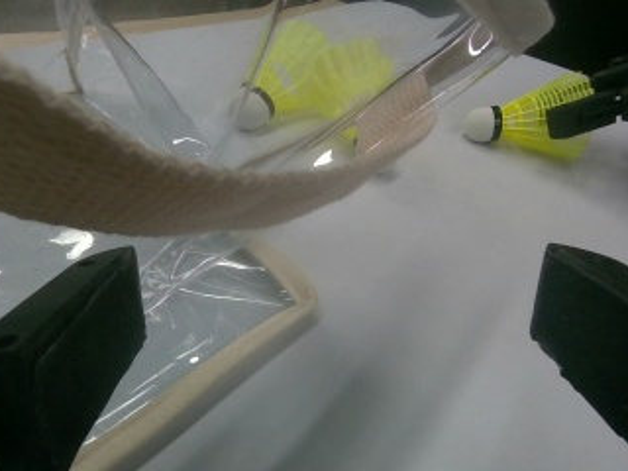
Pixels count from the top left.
distance from camera to the spot at (x=252, y=305): 18 centimetres.
the spot at (x=375, y=224) or the spot at (x=521, y=399) in front: The spot at (x=521, y=399).
distance camera to the spot at (x=191, y=434): 14 centimetres.
